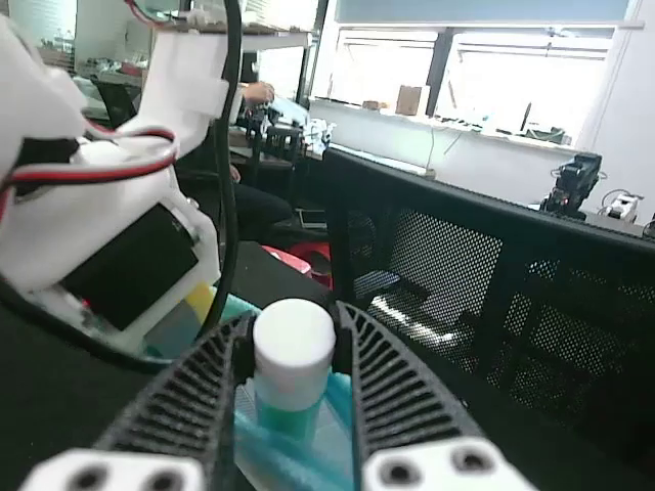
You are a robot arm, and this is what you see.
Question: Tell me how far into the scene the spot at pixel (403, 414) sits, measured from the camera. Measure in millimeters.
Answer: approx. 88 mm

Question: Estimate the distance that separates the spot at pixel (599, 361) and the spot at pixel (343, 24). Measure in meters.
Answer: approx. 3.208 m

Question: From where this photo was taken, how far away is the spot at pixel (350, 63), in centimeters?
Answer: approx. 325.3 cm

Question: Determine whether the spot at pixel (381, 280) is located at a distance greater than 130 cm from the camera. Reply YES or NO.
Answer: NO

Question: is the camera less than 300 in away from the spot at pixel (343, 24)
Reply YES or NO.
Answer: YES

